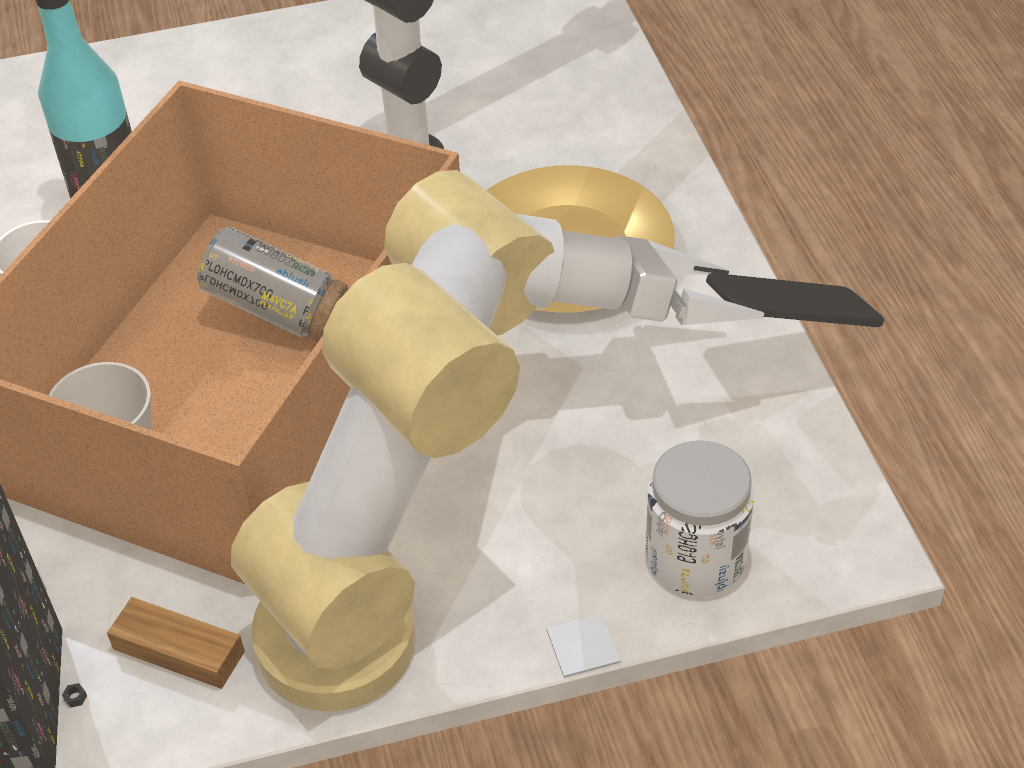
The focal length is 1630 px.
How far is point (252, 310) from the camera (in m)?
1.537
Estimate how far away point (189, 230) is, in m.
1.666
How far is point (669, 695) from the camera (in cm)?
238.0
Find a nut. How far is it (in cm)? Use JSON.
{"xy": [72, 690], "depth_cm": 131.3}
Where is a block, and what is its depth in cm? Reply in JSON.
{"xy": [176, 642], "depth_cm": 131.5}
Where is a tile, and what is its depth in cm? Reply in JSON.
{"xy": [583, 645], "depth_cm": 132.6}
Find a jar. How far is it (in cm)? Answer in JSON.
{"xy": [699, 517], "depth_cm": 128.0}
